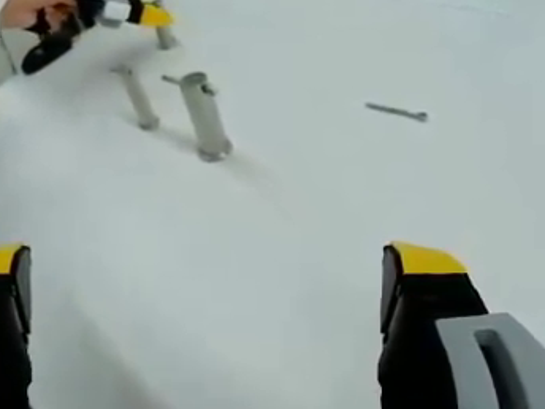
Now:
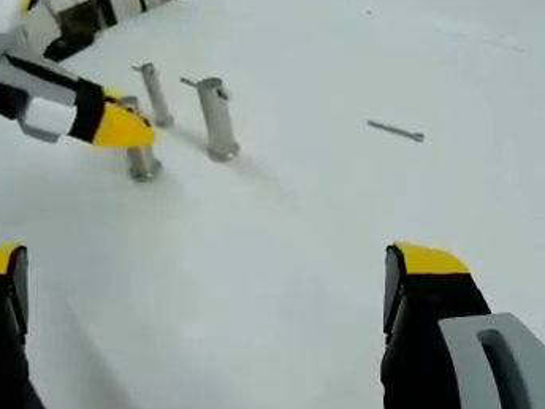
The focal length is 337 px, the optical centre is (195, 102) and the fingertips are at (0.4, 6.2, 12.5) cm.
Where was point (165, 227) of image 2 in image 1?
[161, 228]
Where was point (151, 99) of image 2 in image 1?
[132, 101]
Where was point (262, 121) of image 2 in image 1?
[252, 114]
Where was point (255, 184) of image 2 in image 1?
[250, 181]
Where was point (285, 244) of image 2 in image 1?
[288, 245]
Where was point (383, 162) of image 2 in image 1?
[382, 147]
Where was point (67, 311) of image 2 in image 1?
[73, 308]
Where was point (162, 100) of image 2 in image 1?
[145, 101]
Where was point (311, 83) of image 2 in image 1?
[299, 69]
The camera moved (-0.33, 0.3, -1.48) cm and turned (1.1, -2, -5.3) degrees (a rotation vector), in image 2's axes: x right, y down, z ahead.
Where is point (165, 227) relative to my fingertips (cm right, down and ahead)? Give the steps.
Same point in image 1: (161, 228)
Lens distortion: small
With the camera's turn undone = (161, 228) rotated by (-1.1, 2, 5.3) degrees = (161, 232)
Parallax in y = 232 - 227 = 5 px, too small to triangulate
Estimated depth ≈ 21.8 cm
Right of the camera ≈ -2.0 cm
Down from the camera ≈ 8.5 cm
From the fingertips = (right, down, depth) - fingertips = (-2.0, 8.5, 21.8) - (0.4, 6.2, 12.5) = (-2.4, 2.3, 9.3) cm
Between the fingers? no
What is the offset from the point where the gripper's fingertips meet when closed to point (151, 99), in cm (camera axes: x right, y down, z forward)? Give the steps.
Same point in image 1: (132, 101)
Lens distortion: small
With the camera's turn undone = (132, 101) rotated by (-1.1, 2, 5.3) degrees = (144, 102)
Parallax in x = 144 - 151 = -7 px, too small to triangulate
Estimated depth ≈ 31.4 cm
Right of the camera = (x - centre x) * depth / focal length = (151 - 195) * 31.4 / 337 = -4.1 cm
Down from the camera = (y - centre y) * depth / focal length = (99 - 102) * 31.4 / 337 = -0.3 cm
From the fingertips = (right, down, depth) - fingertips = (-4.1, -0.3, 31.4) - (0.4, 6.2, 12.5) = (-4.5, -6.5, 18.9) cm
Between the fingers? no
